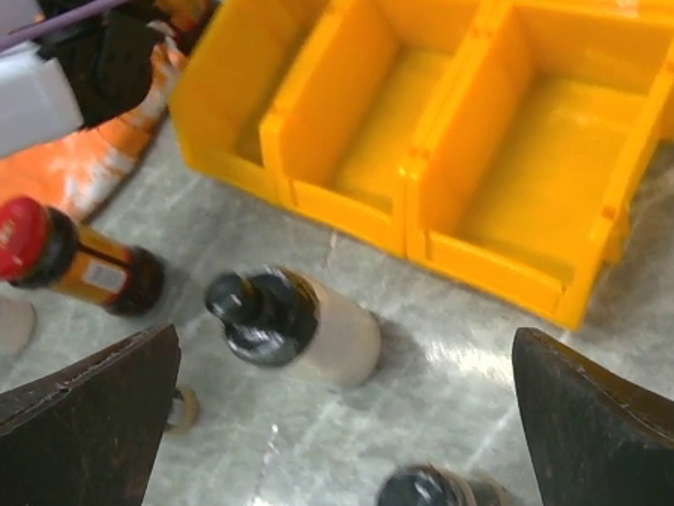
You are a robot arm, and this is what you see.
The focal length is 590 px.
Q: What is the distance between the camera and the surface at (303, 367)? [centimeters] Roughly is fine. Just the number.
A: 35
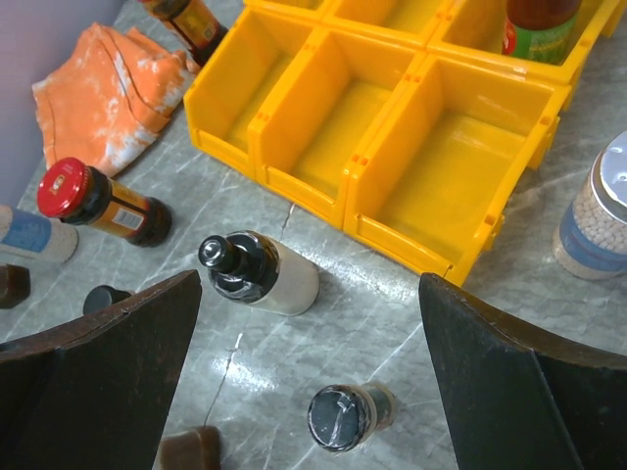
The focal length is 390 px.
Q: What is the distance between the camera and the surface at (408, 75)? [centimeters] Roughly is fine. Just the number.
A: 34
